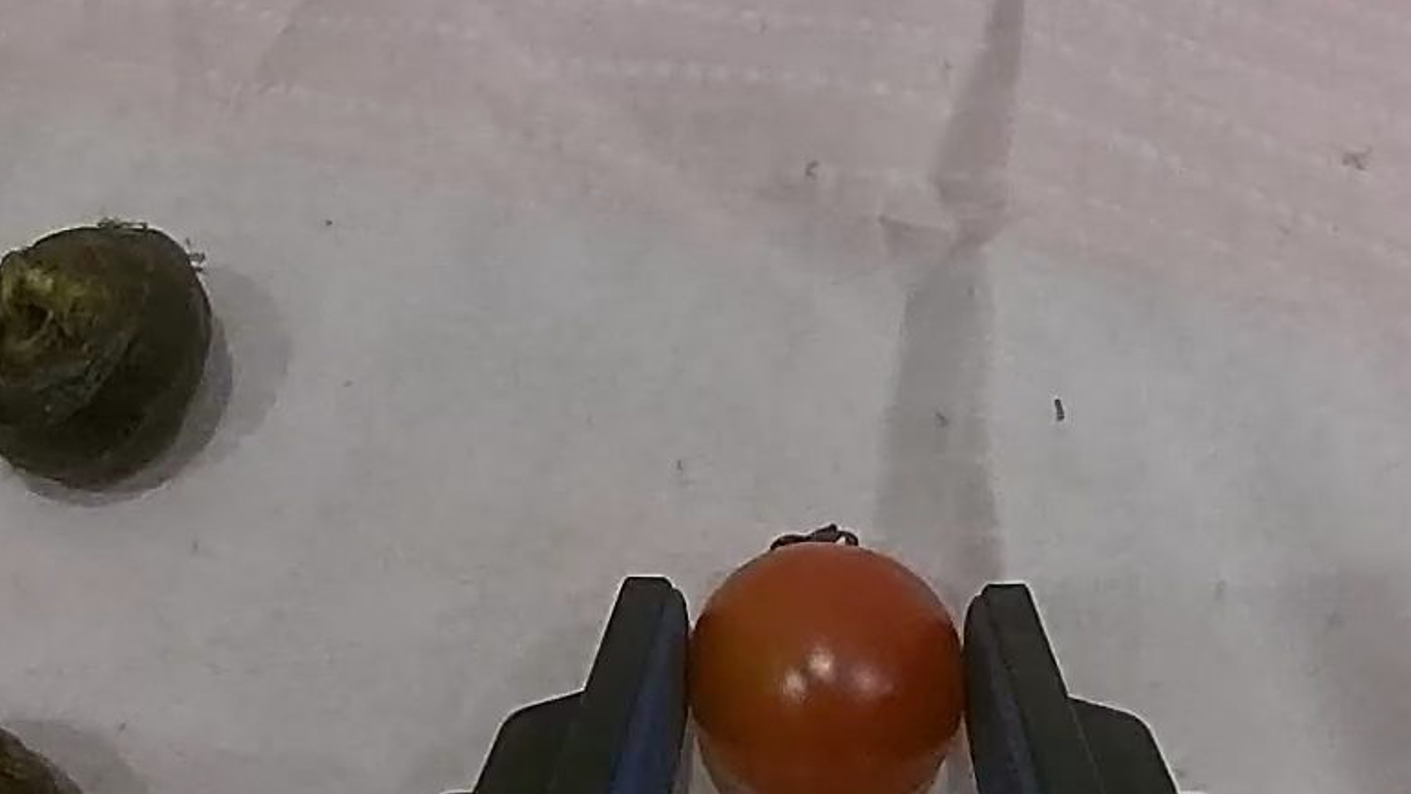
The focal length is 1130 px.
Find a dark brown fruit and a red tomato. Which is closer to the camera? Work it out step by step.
Dark brown fruit: pixel (88, 334), depth ≈ 12.9 cm
Red tomato: pixel (829, 681), depth ≈ 10.6 cm
Compare the depths: 10.6 < 12.9
Answer: red tomato
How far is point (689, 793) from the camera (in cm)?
12.6
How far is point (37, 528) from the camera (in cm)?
13.5
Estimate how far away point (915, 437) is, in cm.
15.7
